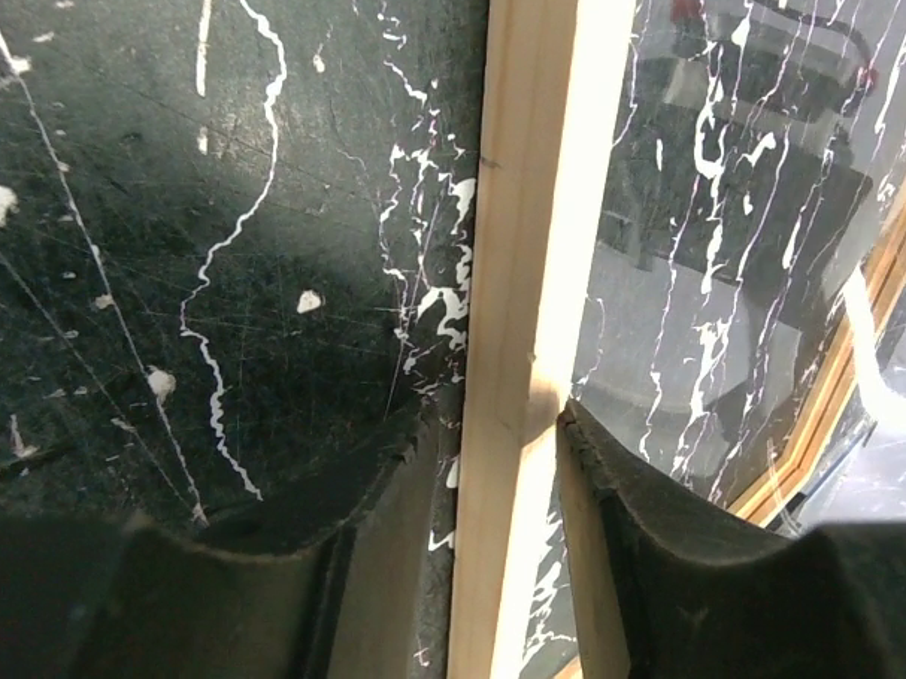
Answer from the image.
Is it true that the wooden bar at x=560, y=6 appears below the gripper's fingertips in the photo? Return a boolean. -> False.
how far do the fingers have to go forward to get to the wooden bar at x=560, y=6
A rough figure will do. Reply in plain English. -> 2 centimetres in the pointing direction.
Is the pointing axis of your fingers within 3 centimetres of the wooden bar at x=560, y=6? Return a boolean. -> False
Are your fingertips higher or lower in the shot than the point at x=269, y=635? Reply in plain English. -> The fingertips are higher in the shot.
